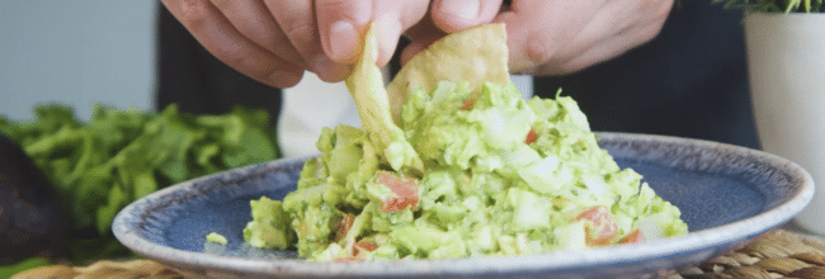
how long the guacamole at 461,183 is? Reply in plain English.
My estimate is 153 mm.

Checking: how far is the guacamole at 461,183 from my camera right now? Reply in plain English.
About 389 mm.

